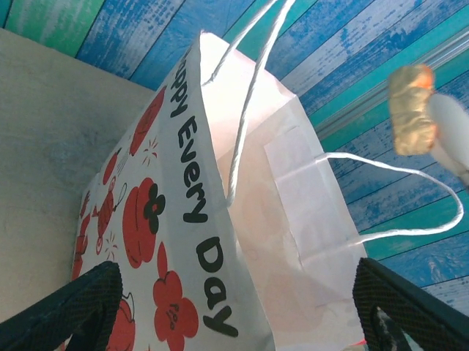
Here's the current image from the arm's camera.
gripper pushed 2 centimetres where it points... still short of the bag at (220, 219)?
yes
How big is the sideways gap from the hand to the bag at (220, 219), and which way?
left 0.8 centimetres
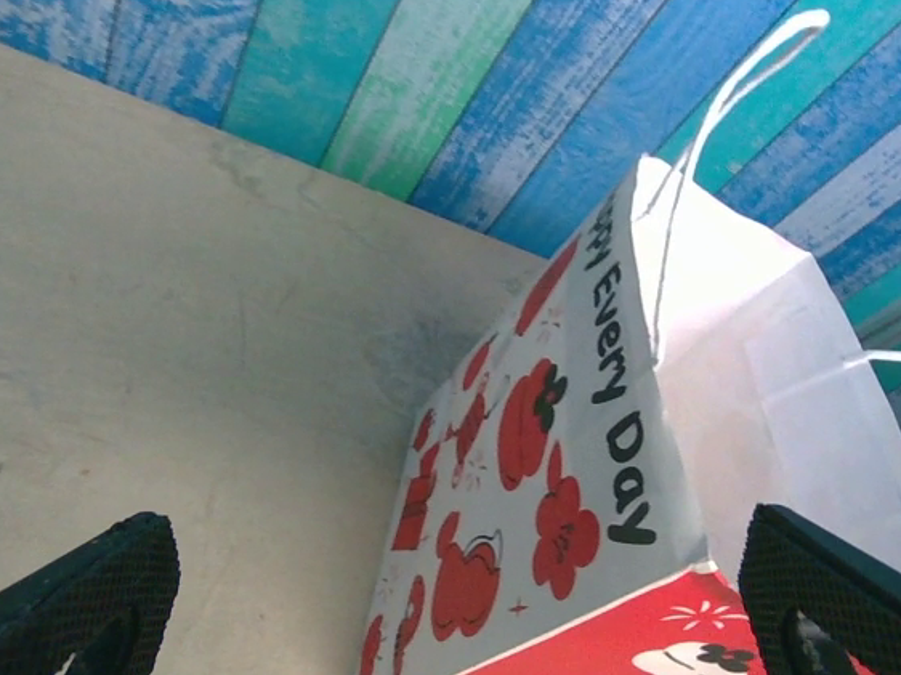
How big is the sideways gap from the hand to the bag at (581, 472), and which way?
right 4.2 centimetres
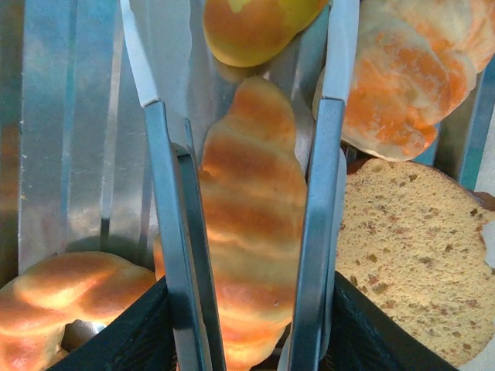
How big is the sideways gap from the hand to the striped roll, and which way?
left 0.2 centimetres
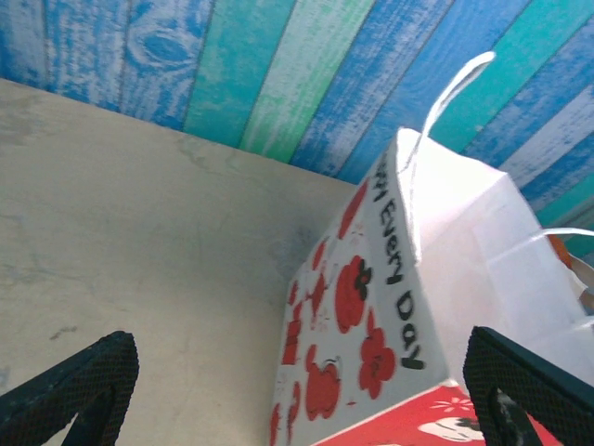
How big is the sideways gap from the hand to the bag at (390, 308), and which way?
right 5.2 centimetres
